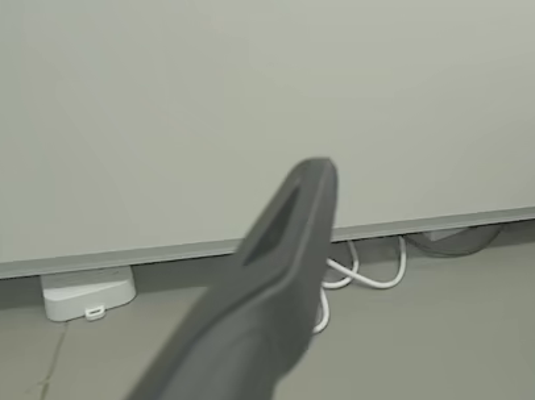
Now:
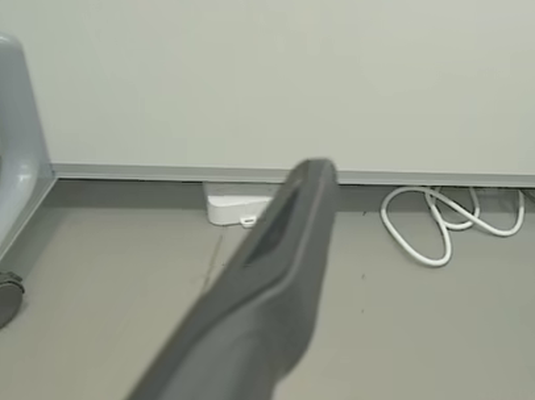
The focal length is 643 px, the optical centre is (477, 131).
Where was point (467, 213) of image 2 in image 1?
[344, 269]
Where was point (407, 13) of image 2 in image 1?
[247, 67]
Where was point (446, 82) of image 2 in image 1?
[301, 135]
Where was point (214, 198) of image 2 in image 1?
[51, 291]
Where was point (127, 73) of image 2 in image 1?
out of view
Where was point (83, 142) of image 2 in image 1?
out of view
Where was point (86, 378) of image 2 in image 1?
out of view
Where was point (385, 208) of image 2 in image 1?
hidden
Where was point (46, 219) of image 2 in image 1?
out of view
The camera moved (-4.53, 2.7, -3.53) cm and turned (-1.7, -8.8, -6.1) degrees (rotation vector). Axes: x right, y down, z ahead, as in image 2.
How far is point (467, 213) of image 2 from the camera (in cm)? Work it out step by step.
Match in image 1: (344, 269)
Lens distortion: small
Corrected for the turn = (344, 269) rotated by (1.7, 8.8, 6.1) degrees = (432, 237)
Shift in x = 432 − 467 = -35 px
Pixels from centre = 432 − 477 = -45 px
Depth = (focal length × move right − pixels from centre × move ahead) / shift = (643 × (-4.53) − (-45) × (-3.53)) / (-35) = (-2912.79 − 158.85) / (-35) = -3071.64 / (-35) = 87.8 cm
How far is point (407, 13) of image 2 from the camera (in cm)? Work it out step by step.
Match in image 1: (247, 67)
Lens distortion: small
Corrected for the turn = (247, 67) rotated by (1.7, 8.8, 6.1) degrees = (361, 33)
Shift in x = 361 − 407 = -46 px
Pixels from centre = 361 − 477 = -116 px
Depth = (focal length × move right − pixels from centre × move ahead) / shift = (643 × (-4.53) − (-116) × (-3.53)) / (-46) = (-2912.79 − 409.48) / (-46) = -3322.27 / (-46) = 72.2 cm
